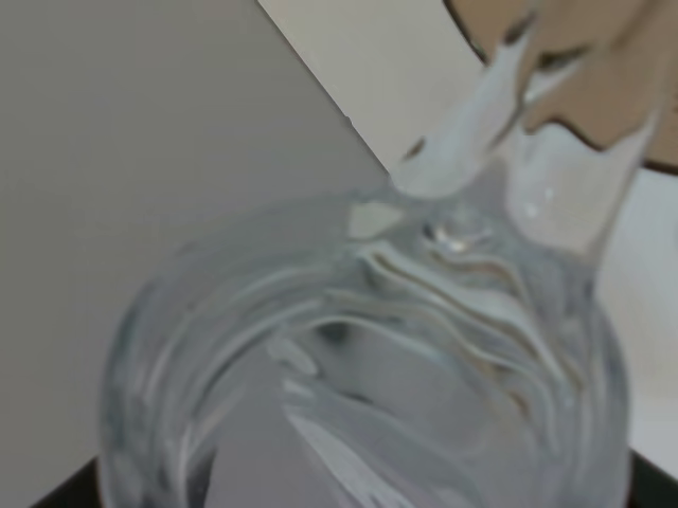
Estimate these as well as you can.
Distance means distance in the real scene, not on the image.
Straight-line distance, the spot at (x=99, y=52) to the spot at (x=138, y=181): 6.8 centimeters.
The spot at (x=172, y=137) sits 31.9 centimeters from the camera.
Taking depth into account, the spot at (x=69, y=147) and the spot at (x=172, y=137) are 5.0 centimeters apart.
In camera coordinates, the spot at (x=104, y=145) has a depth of 31.8 centimeters.
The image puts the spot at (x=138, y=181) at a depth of 31.8 centimeters.
